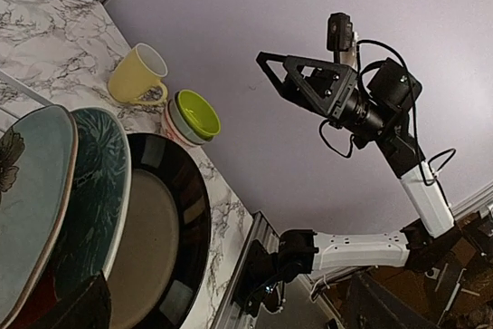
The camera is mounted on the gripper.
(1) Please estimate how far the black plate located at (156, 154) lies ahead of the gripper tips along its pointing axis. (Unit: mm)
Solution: approx. 167 mm
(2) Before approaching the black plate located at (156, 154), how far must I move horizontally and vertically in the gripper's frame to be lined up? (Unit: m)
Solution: left 0.061 m; down 0.036 m
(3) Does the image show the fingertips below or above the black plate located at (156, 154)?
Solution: below
